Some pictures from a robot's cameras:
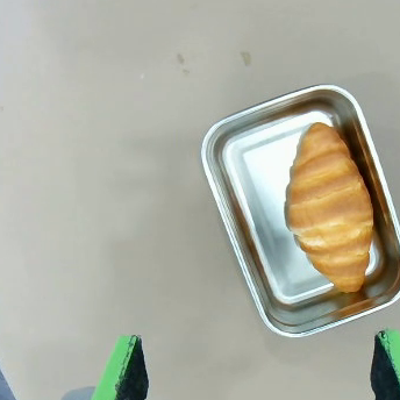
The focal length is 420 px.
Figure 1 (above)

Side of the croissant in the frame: right.
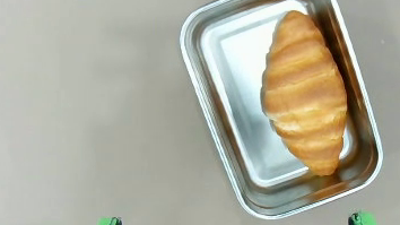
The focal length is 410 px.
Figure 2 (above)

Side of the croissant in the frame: right.
